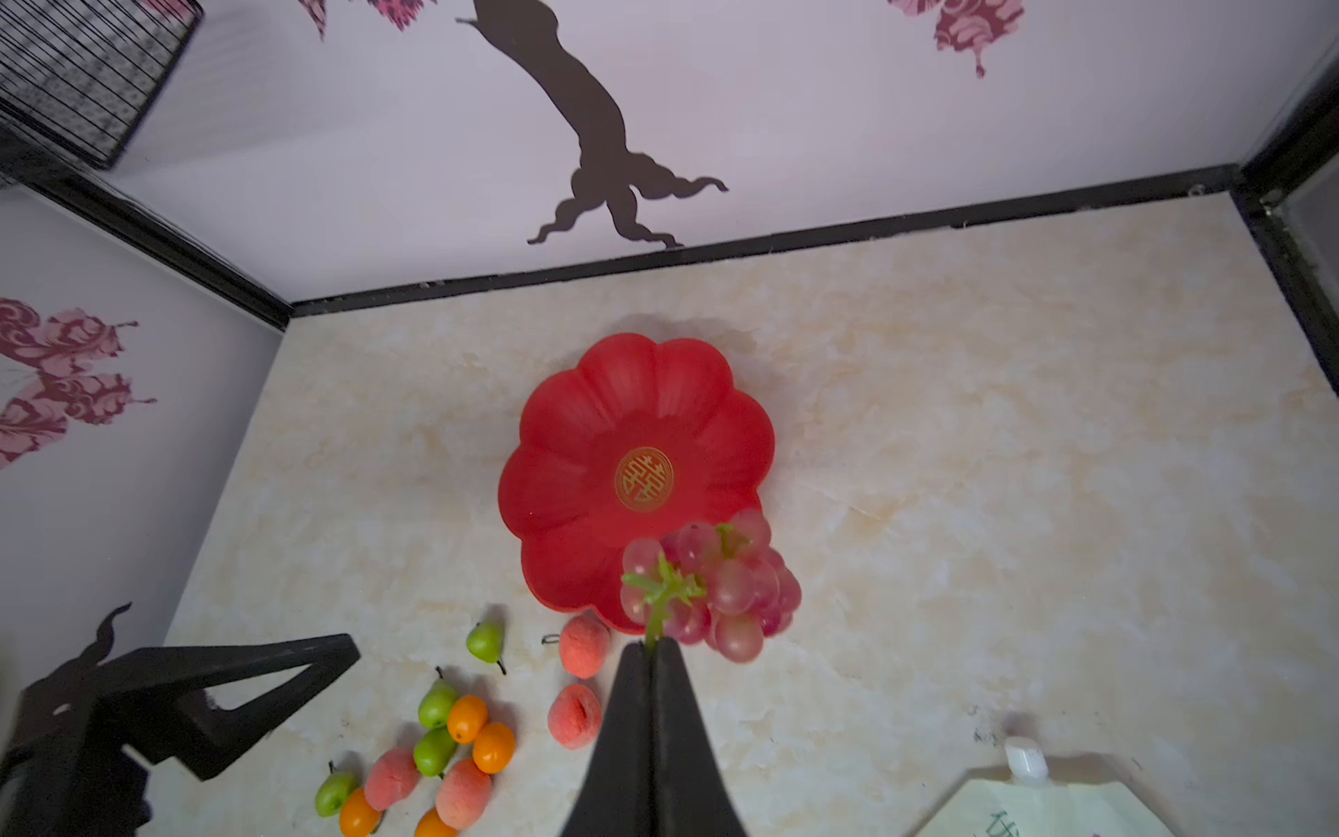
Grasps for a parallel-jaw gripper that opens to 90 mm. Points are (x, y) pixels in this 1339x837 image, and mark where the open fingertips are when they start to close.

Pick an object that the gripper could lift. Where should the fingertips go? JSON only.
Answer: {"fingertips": [[491, 677], [496, 609]]}

